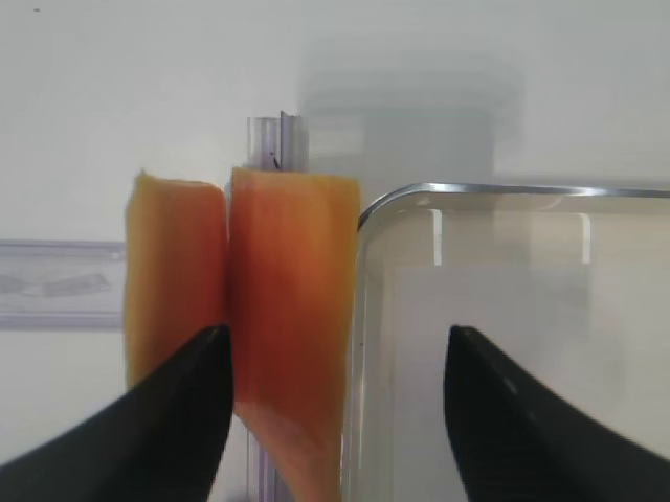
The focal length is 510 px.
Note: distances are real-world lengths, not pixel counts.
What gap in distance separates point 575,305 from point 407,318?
0.070 meters

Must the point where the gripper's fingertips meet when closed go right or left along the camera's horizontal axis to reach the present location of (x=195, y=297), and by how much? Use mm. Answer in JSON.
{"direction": "left", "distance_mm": 37}

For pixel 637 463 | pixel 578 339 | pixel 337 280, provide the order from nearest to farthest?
pixel 637 463 → pixel 337 280 → pixel 578 339

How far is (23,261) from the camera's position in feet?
0.666

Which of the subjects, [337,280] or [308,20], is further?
[308,20]

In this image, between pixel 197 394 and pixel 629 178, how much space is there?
186 millimetres

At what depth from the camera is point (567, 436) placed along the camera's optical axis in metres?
0.073

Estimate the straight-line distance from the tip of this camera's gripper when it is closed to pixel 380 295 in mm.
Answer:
90

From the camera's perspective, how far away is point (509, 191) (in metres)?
0.192

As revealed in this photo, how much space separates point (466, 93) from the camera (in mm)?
200

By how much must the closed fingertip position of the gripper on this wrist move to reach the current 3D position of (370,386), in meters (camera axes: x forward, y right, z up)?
(0.092, 0.013, -0.038)

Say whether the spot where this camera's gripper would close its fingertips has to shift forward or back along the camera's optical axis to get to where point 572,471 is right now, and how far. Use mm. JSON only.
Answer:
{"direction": "back", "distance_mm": 57}

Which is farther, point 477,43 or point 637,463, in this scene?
point 477,43

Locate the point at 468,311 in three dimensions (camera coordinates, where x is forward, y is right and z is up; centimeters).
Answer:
(21.3, 5.5, -3.4)

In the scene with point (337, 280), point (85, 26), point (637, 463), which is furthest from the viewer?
point (85, 26)

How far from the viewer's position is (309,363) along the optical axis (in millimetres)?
127

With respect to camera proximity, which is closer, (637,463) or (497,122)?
(637,463)

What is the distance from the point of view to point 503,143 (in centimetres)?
20.2

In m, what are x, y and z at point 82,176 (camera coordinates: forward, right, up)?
(0.200, -0.098, 0.020)

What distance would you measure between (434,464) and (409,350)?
51mm

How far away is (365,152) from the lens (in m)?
0.201

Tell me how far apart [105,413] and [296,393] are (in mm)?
56

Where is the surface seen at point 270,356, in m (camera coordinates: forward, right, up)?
(0.133, -0.017, -0.033)

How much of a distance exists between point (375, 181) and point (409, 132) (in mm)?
23

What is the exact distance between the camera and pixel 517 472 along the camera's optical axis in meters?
0.078

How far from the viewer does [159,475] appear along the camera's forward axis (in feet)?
0.248

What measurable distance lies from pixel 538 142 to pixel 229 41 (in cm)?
12.6
